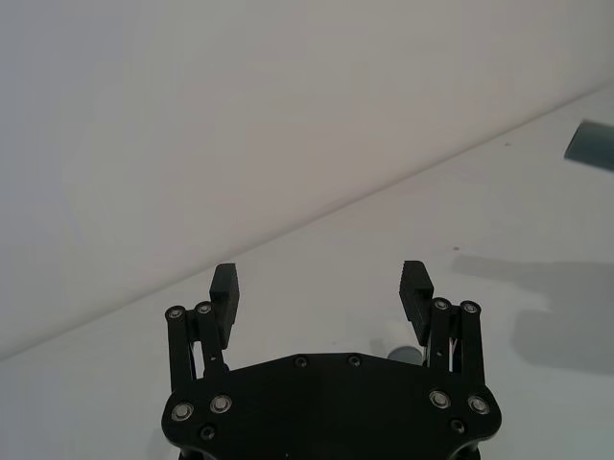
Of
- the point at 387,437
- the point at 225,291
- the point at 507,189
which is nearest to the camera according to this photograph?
the point at 387,437

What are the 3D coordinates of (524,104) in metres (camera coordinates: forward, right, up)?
(0.559, 0.326, 0.189)

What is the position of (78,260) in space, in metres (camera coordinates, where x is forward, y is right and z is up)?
(0.369, -0.225, -0.028)

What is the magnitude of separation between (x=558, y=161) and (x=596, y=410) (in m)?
0.326

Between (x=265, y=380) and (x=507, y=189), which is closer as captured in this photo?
(x=265, y=380)

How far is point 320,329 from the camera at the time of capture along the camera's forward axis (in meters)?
0.314

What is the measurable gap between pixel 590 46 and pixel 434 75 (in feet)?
0.983

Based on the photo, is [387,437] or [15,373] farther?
[15,373]

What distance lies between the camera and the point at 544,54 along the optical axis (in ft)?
1.742

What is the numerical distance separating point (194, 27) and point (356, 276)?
270mm

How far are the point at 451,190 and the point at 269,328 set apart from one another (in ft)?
0.900

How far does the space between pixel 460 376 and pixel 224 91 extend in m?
0.339

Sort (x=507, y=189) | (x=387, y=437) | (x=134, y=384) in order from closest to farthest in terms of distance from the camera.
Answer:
(x=387, y=437), (x=134, y=384), (x=507, y=189)

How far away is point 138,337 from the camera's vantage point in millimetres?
359

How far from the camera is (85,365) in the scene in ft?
1.120

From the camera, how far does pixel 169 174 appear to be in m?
0.377

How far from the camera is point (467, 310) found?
14.3 cm

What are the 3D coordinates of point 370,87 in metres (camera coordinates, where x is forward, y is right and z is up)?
(0.435, 0.075, 0.167)

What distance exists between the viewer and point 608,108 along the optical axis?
531mm

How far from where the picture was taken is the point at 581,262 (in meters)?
0.298

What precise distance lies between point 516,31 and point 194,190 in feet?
1.516

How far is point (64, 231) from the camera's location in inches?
13.89

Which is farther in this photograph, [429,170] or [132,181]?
[429,170]
